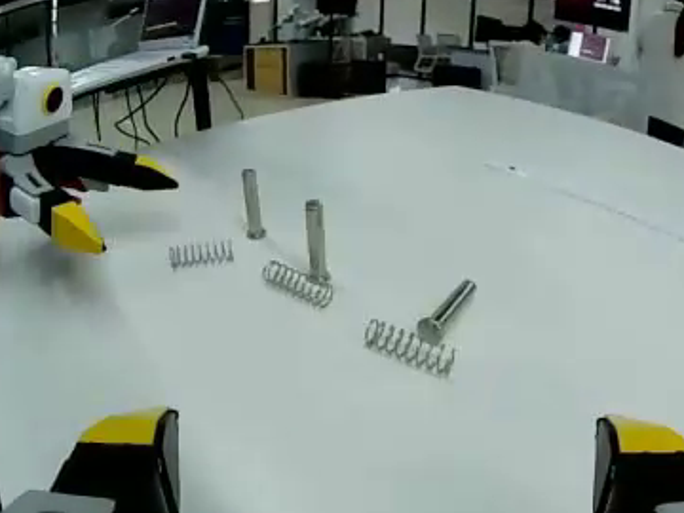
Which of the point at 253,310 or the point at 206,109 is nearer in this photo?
the point at 253,310

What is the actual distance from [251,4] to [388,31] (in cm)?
231.8

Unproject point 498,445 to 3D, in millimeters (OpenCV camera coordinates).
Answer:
(72, 91, 166)

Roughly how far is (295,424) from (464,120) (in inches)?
26.67

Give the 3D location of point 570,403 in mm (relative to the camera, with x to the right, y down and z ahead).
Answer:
(120, 80, 179)

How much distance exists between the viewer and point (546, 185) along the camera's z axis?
44.0cm

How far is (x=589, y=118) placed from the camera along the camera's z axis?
845 mm

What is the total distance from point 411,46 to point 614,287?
610.8cm

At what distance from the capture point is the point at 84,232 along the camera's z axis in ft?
0.761

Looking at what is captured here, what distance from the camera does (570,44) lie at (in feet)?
8.655

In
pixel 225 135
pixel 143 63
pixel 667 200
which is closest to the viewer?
pixel 667 200

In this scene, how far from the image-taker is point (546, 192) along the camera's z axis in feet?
1.375

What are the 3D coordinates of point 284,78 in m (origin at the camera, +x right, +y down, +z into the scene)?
(-0.769, -2.238, 4.726)

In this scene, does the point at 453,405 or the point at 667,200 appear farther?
the point at 667,200

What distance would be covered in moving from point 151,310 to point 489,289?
0.237m

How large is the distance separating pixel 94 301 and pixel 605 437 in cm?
31.5

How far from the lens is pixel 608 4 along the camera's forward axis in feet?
7.065

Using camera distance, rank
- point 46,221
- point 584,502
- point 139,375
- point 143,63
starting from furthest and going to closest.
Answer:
1. point 143,63
2. point 46,221
3. point 139,375
4. point 584,502

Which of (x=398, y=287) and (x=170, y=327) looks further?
(x=398, y=287)

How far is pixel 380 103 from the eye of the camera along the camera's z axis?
0.835 m

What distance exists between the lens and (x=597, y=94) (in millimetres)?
1008

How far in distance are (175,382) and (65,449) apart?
7.8 centimetres

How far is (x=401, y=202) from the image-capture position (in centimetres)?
39.3
